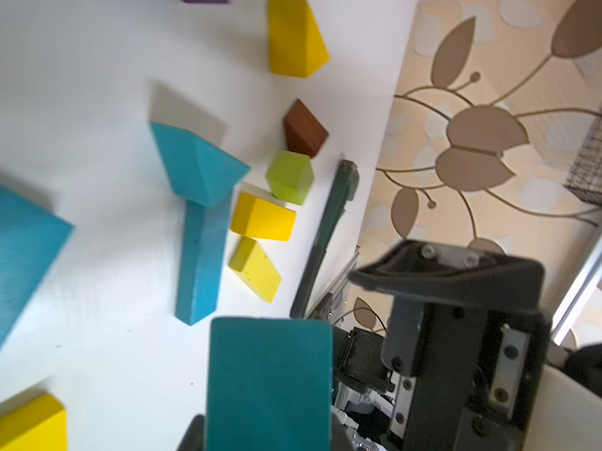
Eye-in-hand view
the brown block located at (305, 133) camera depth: 27.3 cm
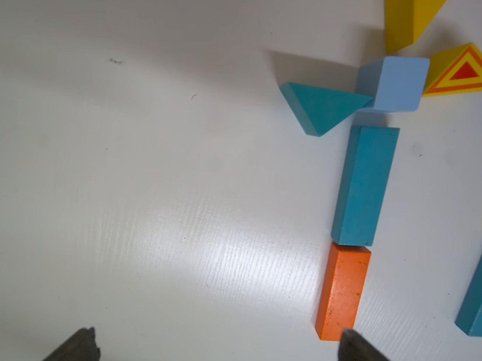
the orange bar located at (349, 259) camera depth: 21.1 cm
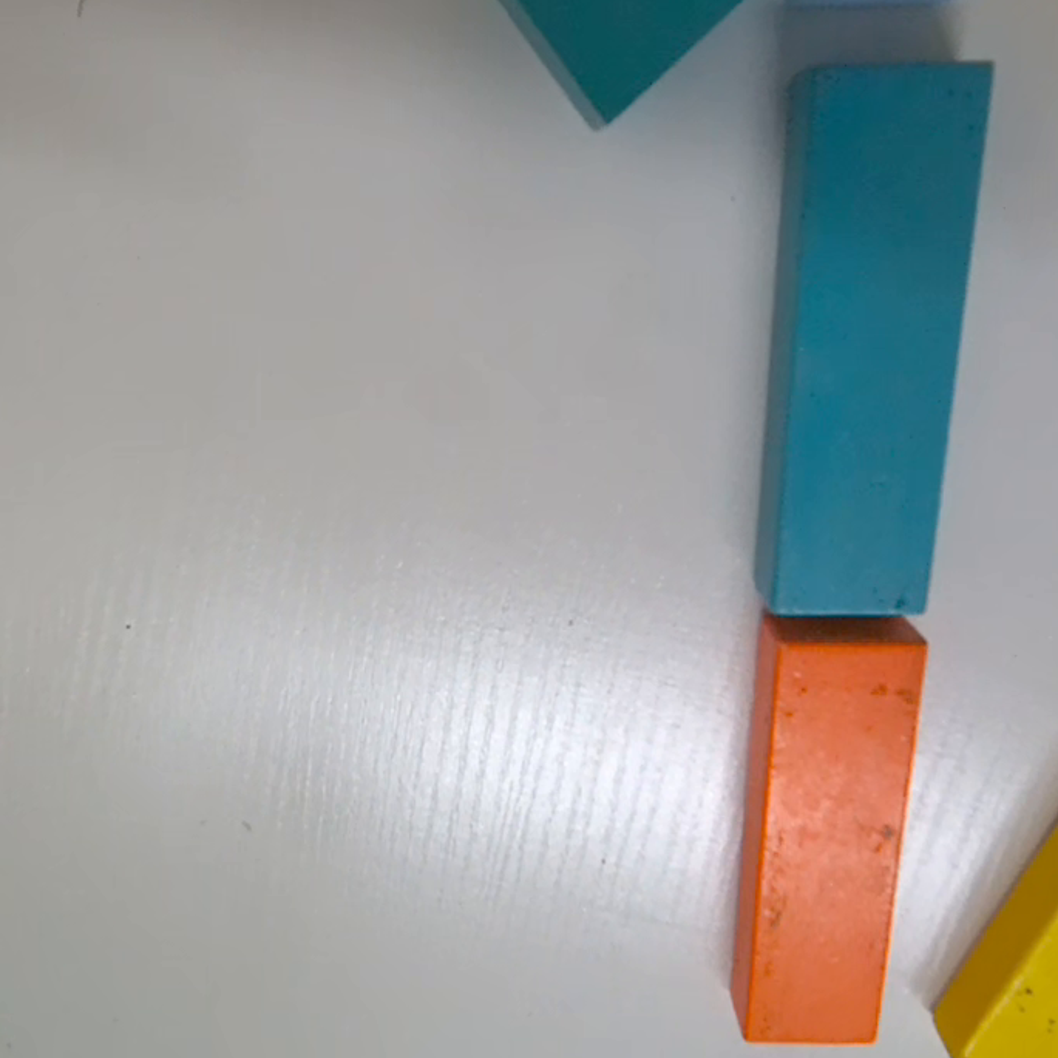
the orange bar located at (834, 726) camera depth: 20.3 cm
